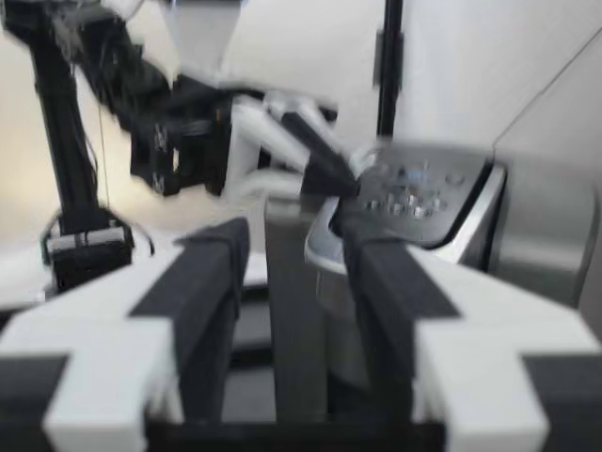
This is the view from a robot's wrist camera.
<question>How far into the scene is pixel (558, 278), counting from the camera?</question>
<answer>399 millimeters.</answer>
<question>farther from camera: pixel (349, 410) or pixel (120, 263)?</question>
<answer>Pixel (120, 263).</answer>
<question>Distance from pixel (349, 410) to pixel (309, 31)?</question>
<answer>627 millimeters.</answer>
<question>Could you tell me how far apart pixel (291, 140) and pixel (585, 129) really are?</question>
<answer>355 millimeters.</answer>
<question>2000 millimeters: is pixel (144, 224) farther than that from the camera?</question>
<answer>No.</answer>
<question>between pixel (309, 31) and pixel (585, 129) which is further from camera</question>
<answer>Pixel (309, 31).</answer>
